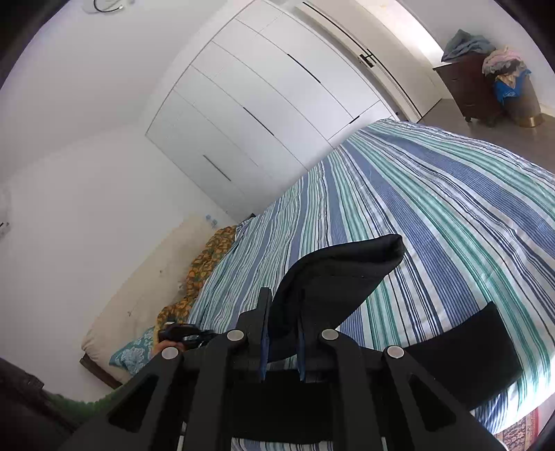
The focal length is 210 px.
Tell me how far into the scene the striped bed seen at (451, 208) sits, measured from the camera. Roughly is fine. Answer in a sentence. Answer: The striped bed seen at (451, 208) lies at roughly 34cm from the camera.
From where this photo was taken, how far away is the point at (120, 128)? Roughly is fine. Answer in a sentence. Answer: The image puts the point at (120, 128) at a depth of 205cm.
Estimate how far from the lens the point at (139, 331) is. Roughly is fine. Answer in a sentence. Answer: Looking through the camera, the point at (139, 331) is about 108cm away.
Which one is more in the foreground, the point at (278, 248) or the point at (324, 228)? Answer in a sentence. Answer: Comparing the point at (278, 248) with the point at (324, 228), the nearer to the camera is the point at (324, 228).
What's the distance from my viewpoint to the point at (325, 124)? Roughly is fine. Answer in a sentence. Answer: The camera sees the point at (325, 124) at a depth of 203cm.
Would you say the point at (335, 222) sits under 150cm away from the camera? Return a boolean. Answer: True
